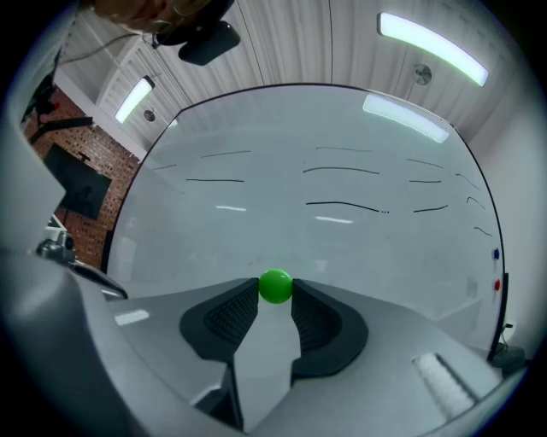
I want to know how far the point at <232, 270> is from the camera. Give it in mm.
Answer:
141 mm
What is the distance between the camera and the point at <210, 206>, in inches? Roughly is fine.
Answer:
7 in
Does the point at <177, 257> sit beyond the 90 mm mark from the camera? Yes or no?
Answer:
Yes
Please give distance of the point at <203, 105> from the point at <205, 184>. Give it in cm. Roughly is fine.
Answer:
40 cm
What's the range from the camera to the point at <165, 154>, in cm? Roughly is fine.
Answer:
27 cm
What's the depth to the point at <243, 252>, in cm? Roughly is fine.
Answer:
15 cm
